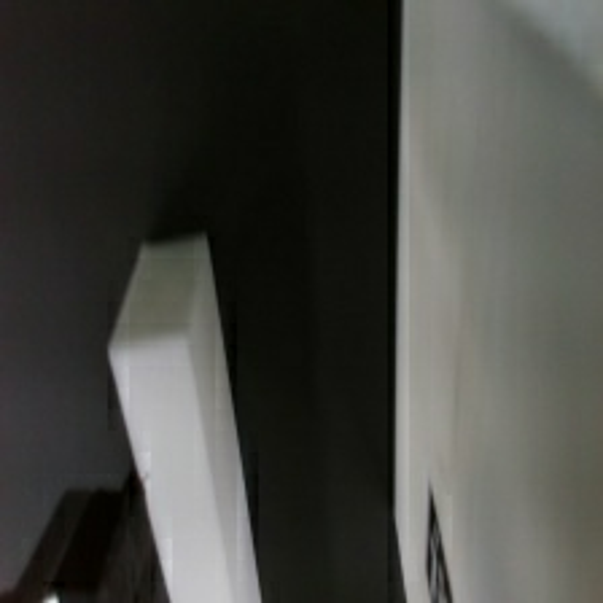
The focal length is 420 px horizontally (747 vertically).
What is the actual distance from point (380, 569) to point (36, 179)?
15.1cm

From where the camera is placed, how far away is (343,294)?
141mm

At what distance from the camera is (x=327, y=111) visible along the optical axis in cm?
12.3

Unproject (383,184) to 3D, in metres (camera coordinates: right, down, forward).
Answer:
(0.024, -0.019, 0.130)

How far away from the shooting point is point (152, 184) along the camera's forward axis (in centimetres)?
12.8

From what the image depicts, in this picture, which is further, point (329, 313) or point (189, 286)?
point (329, 313)

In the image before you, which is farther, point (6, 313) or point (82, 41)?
point (6, 313)

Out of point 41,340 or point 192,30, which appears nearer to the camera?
point 192,30

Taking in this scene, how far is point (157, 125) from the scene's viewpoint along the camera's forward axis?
0.403 feet

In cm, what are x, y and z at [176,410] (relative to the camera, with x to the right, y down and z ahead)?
(-3.5, 1.7, 11.4)

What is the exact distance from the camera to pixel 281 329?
14.5cm

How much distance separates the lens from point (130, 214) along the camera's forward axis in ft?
0.430

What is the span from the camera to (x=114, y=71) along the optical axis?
11.8cm

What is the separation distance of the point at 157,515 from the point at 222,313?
40 millimetres

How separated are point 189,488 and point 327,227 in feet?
0.197

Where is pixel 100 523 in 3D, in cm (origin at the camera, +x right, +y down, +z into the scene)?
(-3.6, 2.2, 7.5)

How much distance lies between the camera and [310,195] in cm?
13.0

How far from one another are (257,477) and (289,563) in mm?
31

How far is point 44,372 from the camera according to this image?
0.148 metres

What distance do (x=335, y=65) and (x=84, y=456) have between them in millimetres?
122

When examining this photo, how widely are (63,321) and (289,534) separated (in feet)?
0.312
